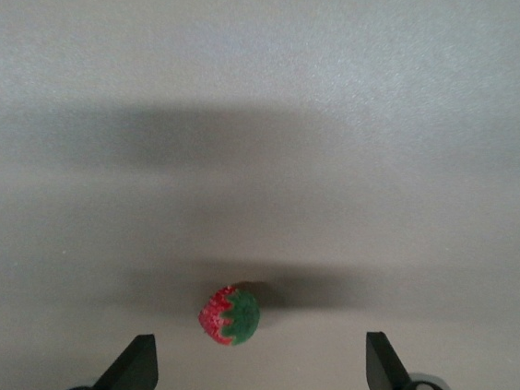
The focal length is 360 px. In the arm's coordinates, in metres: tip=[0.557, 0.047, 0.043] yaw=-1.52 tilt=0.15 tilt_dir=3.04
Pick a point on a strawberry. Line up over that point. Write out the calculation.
Strawberry: at (230, 313)
Going straight down, the gripper lands at: (267, 291)
Error right in the image ≈ -0.019 m
Error up in the image ≈ -0.003 m
Image right, in the arm's axes = (cos(yaw), sin(yaw)) = (cos(-1.52), sin(-1.52)) = (0.051, -0.999)
Image up, in the arm's axes = (-sin(yaw), cos(yaw)) = (0.999, 0.051)
Move = error right × image right + error up × image up = -0.019 × (0.051, -0.999) + (-0.003) × (0.999, 0.051) = (-0.004, 0.019) m
Goal = tip + move = (0.557, 0.047) + (-0.004, 0.019) = (0.553, 0.066) m
Length of the move = √((-0.004)² + 0.019²) = 0.019 m
Lined up before the move (within 0.02 m)? 0.019 < 0.02, so yes
